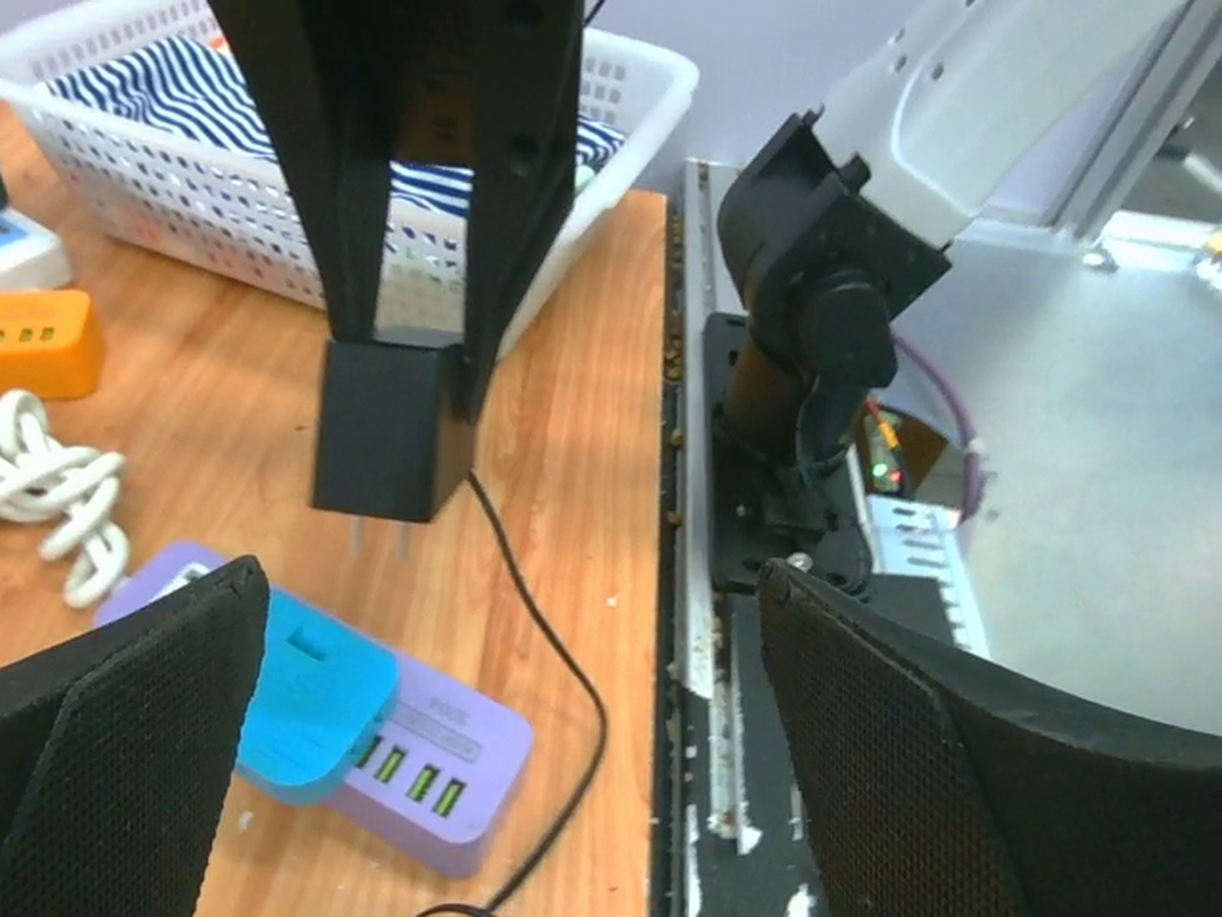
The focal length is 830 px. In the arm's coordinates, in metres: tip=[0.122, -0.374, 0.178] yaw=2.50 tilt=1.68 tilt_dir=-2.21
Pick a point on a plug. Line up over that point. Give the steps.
Plug: at (392, 430)
Where the gripper would land: (480, 896)
Offset right in the picture ≈ -0.029 m
Offset up in the picture ≈ 0.056 m
Picture right, in the arm's axes = (cos(yaw), sin(yaw)) = (cos(2.50), sin(2.50)) = (-0.801, 0.598)
Picture up, in the arm's axes = (-sin(yaw), cos(yaw)) = (-0.598, -0.801)
Move = offset right · picture right + offset up · picture up = -0.029 · (-0.801, 0.598) + 0.056 · (-0.598, -0.801) = (-0.010, -0.062) m
Target = tip + move = (0.122, -0.374) + (-0.010, -0.062) = (0.112, -0.436) m
Length of the move = √((-0.010)² + (-0.062)²) = 0.063 m
Lined up to begin with (within 0.02 m)? 0.063 ≥ 0.02, so no
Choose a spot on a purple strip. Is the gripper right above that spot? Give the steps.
Purple strip: at (443, 755)
Where the gripper would land: (480, 896)
Offset right in the picture ≈ -0.015 m
Offset up in the picture ≈ 0.031 m
Picture right, in the arm's axes = (cos(yaw), sin(yaw)) = (cos(2.50), sin(2.50)) = (-0.801, 0.598)
Picture up, in the arm's axes = (-sin(yaw), cos(yaw)) = (-0.598, -0.801)
Move = offset right · picture right + offset up · picture up = -0.015 · (-0.801, 0.598) + 0.031 · (-0.598, -0.801) = (-0.007, -0.034) m
Target = tip + move = (0.122, -0.374) + (-0.007, -0.034) = (0.115, -0.408) m
Length of the move = √((-0.007)² + (-0.034)²) = 0.035 m
Lined up (within 0.02 m)? 0.035 ≥ 0.02, so no
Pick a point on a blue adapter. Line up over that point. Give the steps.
Blue adapter: at (300, 688)
Where the gripper would land: (480, 896)
Offset right in the picture ≈ -0.060 m
Offset up in the picture ≈ 0.042 m
Picture right, in the arm's axes = (cos(yaw), sin(yaw)) = (cos(2.50), sin(2.50)) = (-0.801, 0.598)
Picture up, in the arm's axes = (-sin(yaw), cos(yaw)) = (-0.598, -0.801)
Move = offset right · picture right + offset up · picture up = -0.060 · (-0.801, 0.598) + 0.042 · (-0.598, -0.801) = (0.023, -0.070) m
Target = tip + move = (0.122, -0.374) + (0.023, -0.070) = (0.145, -0.444) m
Length of the move = √(0.023² + (-0.070)²) = 0.074 m
Lined up to begin with (within 0.02 m)? 0.074 ≥ 0.02, so no
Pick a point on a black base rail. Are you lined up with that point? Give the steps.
Black base rail: at (720, 574)
Where the gripper would land: (480, 896)
Offset right in the picture ≈ 0.098 m
Offset up in the picture ≈ 0.133 m
Picture right, in the arm's axes = (cos(yaw), sin(yaw)) = (cos(2.50), sin(2.50)) = (-0.801, 0.598)
Picture up, in the arm's axes = (-sin(yaw), cos(yaw)) = (-0.598, -0.801)
Move = offset right · picture right + offset up · picture up = 0.098 · (-0.801, 0.598) + 0.133 · (-0.598, -0.801) = (-0.158, -0.048) m
Target = tip + move = (0.122, -0.374) + (-0.158, -0.048) = (-0.036, -0.422) m
Length of the move = √((-0.158)² + (-0.048)²) = 0.165 m
Lined up (within 0.02 m)? 0.165 ≥ 0.02, so no
